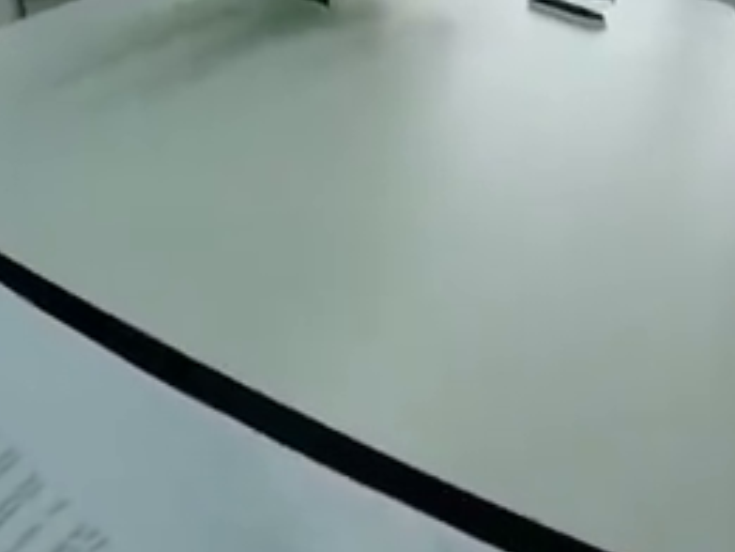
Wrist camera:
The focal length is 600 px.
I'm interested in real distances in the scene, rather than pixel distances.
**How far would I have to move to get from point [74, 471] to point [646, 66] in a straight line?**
Approx. 60 centimeters

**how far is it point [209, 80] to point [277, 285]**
Approx. 28 centimeters

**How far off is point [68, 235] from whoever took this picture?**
Approx. 26 centimeters

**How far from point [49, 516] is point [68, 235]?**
Approx. 16 centimeters

